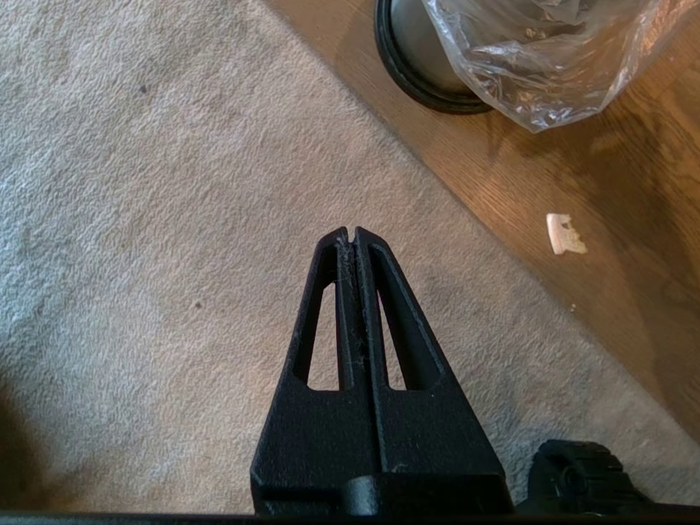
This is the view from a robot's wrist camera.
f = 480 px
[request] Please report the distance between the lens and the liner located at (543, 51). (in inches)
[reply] 15.0 in
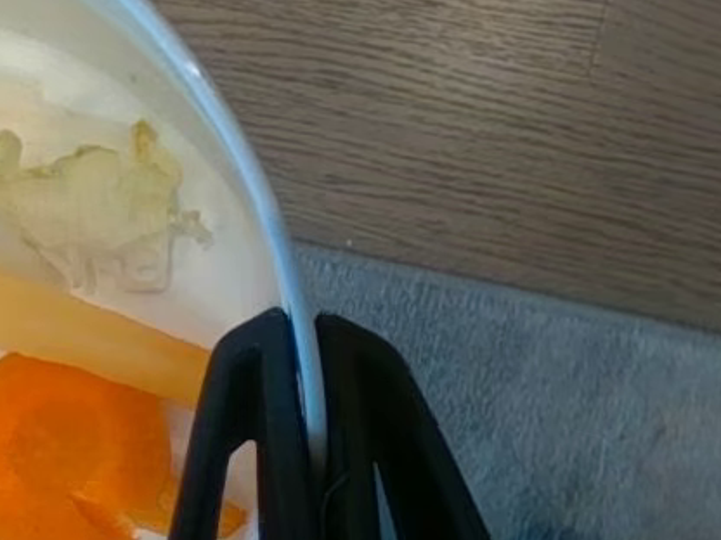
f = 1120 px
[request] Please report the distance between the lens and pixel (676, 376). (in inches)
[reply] 29.6 in
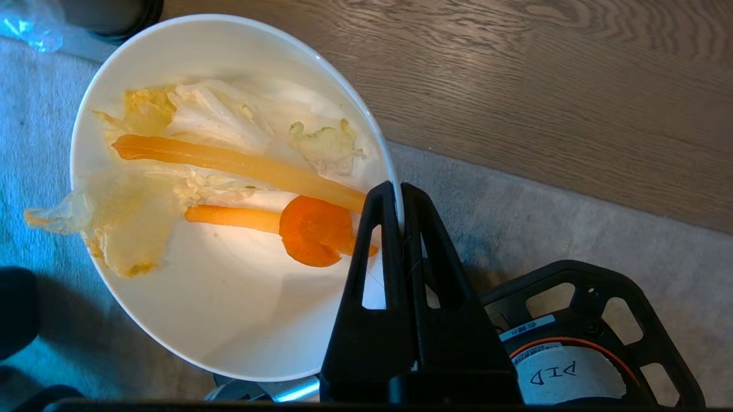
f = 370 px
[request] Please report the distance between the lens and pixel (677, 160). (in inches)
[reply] 25.6 in
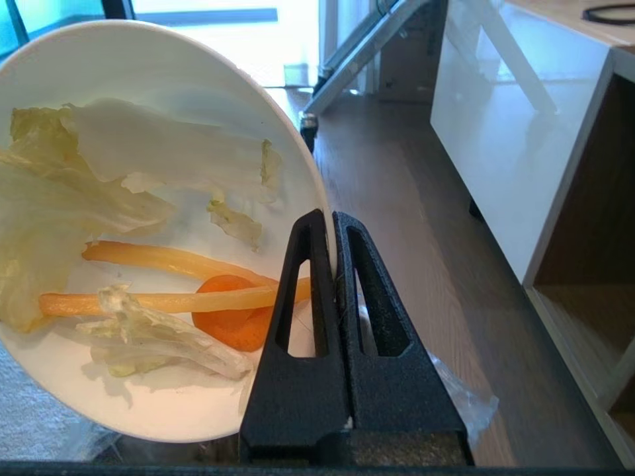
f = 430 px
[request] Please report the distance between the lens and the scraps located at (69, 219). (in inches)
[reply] 5.9 in
